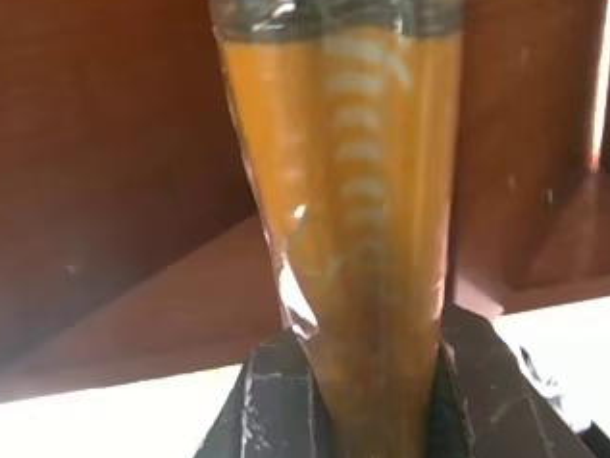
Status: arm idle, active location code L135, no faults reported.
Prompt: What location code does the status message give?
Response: The location code is L135.

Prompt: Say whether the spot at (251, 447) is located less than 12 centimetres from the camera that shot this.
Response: yes

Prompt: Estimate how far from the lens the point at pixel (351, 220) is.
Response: 6.5 centimetres

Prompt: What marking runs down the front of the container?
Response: A column of pale, curved marks runs down the front of it.

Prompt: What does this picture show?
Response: A gripper with dark fingers is holding a clear, tapered container of orange-brown contents in front of reddish-brown wooden surfaces.

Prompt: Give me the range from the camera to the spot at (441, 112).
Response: 6.5 centimetres

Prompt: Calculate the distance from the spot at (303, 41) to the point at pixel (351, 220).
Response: 1.5 centimetres

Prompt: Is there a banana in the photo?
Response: No, there isn't.

